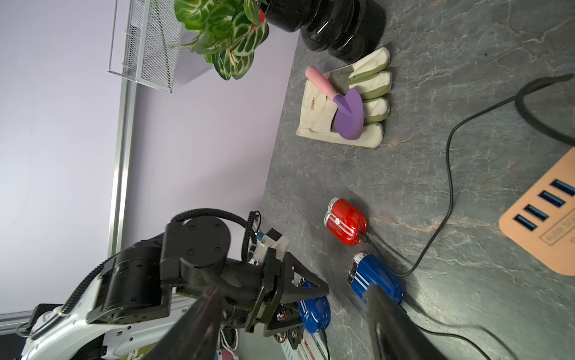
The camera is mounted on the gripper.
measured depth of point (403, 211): 27.3cm.
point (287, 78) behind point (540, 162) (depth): 48.3cm.
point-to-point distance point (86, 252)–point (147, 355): 73.9cm.
